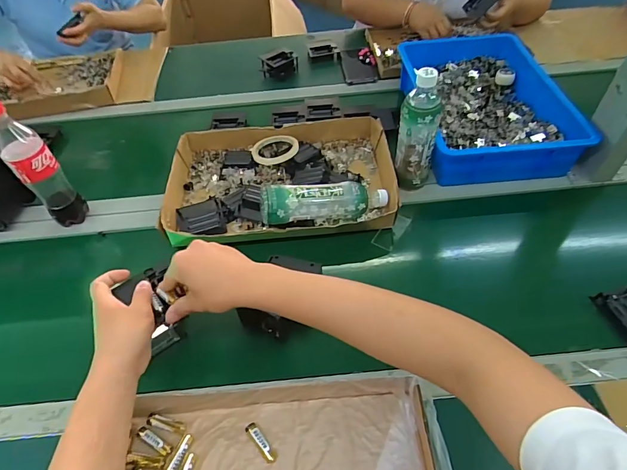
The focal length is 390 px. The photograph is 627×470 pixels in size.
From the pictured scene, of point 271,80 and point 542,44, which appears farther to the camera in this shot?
point 542,44

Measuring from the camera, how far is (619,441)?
0.252 metres

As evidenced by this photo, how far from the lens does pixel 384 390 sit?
0.490 meters

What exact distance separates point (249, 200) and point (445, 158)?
355mm

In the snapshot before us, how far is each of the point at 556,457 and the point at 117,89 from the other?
1163 millimetres

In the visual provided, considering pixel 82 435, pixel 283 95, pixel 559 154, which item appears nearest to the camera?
pixel 82 435

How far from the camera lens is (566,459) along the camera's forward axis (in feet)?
0.829

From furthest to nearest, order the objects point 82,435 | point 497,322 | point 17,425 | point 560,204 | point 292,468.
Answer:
point 497,322
point 560,204
point 17,425
point 292,468
point 82,435

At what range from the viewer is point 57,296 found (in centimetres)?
78.4

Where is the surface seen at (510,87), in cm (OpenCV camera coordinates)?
(45.6, -34.2, 90.6)

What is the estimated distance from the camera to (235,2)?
5.499 ft

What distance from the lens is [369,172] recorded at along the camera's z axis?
78.2 cm

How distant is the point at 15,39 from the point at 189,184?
102.6 centimetres

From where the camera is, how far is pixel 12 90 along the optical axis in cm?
103.0

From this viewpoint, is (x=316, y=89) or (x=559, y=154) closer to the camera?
(x=559, y=154)

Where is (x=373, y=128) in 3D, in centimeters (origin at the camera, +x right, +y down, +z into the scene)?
(12.7, -22.5, 82.6)

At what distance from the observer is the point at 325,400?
1.651 ft

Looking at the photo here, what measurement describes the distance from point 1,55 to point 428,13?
1.100 m

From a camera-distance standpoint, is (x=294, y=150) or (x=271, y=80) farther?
(x=271, y=80)

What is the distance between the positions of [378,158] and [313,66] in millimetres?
461

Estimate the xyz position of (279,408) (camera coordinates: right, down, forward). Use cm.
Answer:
(-4.4, 22.5, 50.7)

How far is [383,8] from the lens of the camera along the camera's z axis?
1.158m

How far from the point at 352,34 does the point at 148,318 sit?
1.055 metres
